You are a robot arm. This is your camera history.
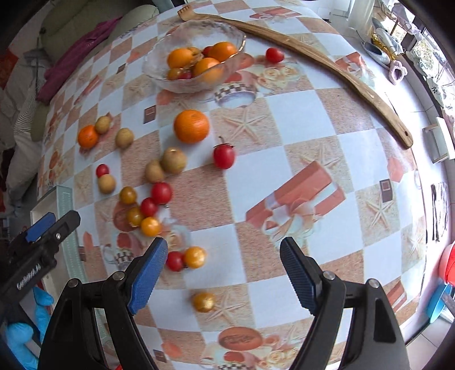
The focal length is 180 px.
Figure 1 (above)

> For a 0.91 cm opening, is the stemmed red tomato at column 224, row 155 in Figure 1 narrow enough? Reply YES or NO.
NO.
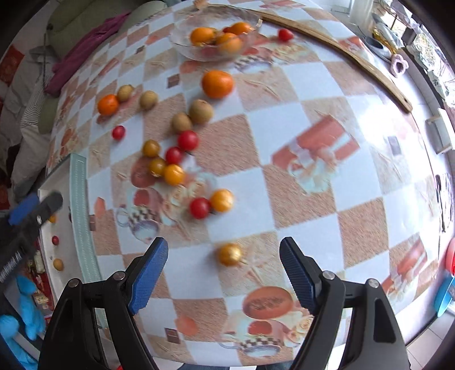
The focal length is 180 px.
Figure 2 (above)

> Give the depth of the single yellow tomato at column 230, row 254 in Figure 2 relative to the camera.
About 15.0 cm from the camera.
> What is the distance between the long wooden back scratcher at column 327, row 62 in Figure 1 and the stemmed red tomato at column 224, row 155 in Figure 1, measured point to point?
Best guess: 19.1 cm.
